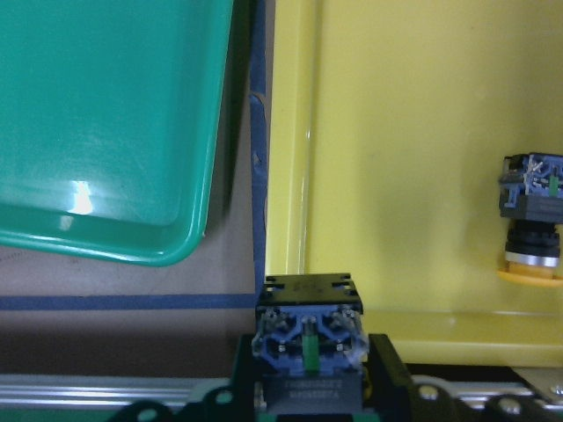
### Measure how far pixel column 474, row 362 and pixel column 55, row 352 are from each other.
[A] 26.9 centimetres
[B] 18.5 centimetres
A

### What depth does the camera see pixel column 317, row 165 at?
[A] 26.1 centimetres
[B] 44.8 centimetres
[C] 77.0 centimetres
A

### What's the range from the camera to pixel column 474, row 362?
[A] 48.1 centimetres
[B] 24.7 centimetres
B

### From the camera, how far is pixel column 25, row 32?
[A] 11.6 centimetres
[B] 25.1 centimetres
B

